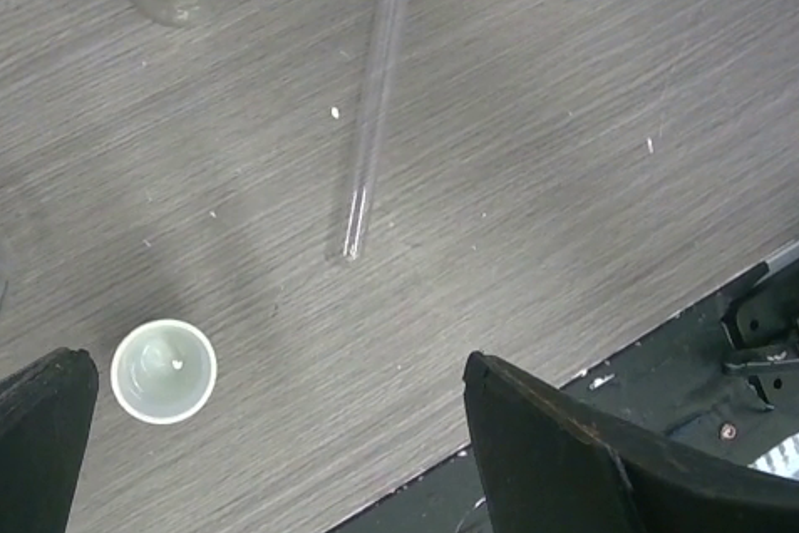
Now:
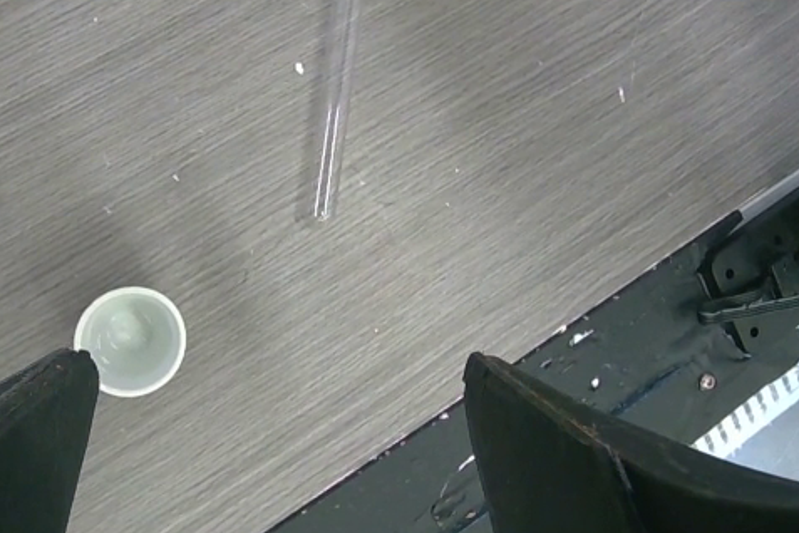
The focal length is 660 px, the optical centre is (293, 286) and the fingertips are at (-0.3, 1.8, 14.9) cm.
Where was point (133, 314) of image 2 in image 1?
[166, 344]
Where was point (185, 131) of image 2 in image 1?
[223, 170]
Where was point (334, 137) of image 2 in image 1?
[366, 180]
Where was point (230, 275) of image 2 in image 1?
[260, 309]
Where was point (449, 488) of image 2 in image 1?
[465, 525]
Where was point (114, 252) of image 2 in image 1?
[152, 282]
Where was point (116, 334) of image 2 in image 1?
[149, 362]
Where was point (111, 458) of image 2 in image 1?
[139, 479]
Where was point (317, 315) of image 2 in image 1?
[342, 351]
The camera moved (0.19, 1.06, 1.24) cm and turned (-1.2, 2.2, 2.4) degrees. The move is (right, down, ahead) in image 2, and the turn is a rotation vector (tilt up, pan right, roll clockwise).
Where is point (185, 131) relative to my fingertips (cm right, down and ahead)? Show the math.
Same point in image 1: (223, 170)
Lens distortion: small
Without the rotation = (223, 170) rotated by (1.2, -2.2, -2.4) degrees = (192, 159)
Disparity in y = 159 - 131 = 28 px
Pixels from centre = 159 - 286 = -127 px
Depth = (focal length * move down - pixels from centre * move ahead) / disparity = (660 * 1.06 - (-127) * 1.24) / 28 = (699.6 - (-157.48)) / 28 = 857.08 / 28 = 30.6 cm
Right of the camera = (x - centre x) * depth / focal length = (185 - 293) * 30.6 / 660 = -5.0 cm
Down from the camera = (y - centre y) * depth / focal length = (131 - 286) * 30.6 / 660 = -7.2 cm
From the fingertips = (right, down, depth) - fingertips = (-5.0, -7.2, 30.6) - (-0.3, 1.8, 14.9) = (-4.7, -9.0, 15.7) cm
Would the fingertips close on that exact spot? no
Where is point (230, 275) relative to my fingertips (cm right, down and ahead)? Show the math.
Same point in image 1: (260, 309)
Lens distortion: small
Without the rotation = (260, 309) rotated by (1.2, -2.2, -2.4) degrees = (235, 297)
Disparity in y = 297 - 275 = 22 px
Pixels from centre = 297 - 286 = 11 px
Depth = (focal length * move down - pixels from centre * move ahead) / disparity = (660 * 1.06 - 11 * 1.24) / 22 = (699.6 - 13.64) / 22 = 685.96 / 22 = 31.2 cm
Right of the camera = (x - centre x) * depth / focal length = (230 - 293) * 31.2 / 660 = -3.0 cm
Down from the camera = (y - centre y) * depth / focal length = (275 - 286) * 31.2 / 660 = -0.5 cm
From the fingertips = (right, down, depth) - fingertips = (-3.0, -0.5, 31.2) - (-0.3, 1.8, 14.9) = (-2.7, -2.3, 16.3) cm
Would the fingertips close on that exact spot? no
